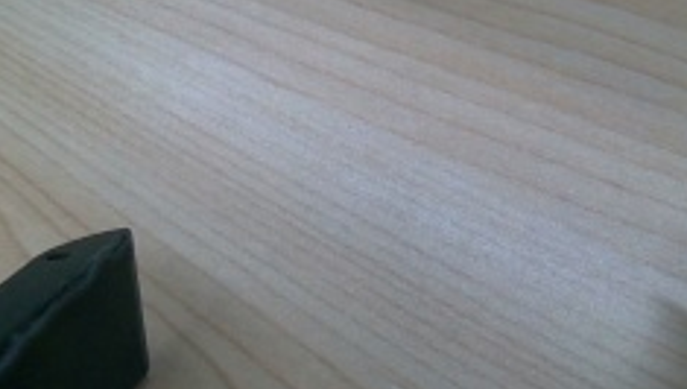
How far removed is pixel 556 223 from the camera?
0.106 meters

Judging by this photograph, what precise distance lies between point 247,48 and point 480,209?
0.056 metres

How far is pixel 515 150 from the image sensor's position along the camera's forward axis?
112 millimetres

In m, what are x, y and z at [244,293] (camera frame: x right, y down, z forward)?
(-0.016, 0.016, 0.103)

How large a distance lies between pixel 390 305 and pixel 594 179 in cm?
4.3

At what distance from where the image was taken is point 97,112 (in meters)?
0.121

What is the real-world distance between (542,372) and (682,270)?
0.030 metres

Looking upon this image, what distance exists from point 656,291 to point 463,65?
0.053m

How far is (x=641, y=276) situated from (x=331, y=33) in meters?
0.073

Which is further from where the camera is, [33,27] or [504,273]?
[33,27]

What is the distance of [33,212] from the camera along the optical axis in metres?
0.112

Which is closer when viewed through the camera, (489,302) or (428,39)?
(489,302)

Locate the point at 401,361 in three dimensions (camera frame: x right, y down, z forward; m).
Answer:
(0.009, 0.026, 0.097)

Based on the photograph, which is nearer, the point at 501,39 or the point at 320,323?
the point at 320,323

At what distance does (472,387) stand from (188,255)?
5.0cm

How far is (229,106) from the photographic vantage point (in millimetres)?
120

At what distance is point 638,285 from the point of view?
0.100m

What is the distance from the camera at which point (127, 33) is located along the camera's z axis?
129mm

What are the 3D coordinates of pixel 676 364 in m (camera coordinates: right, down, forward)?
(0.051, 0.026, 0.094)

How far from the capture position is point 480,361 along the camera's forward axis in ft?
0.315

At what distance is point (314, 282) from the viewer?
103 mm
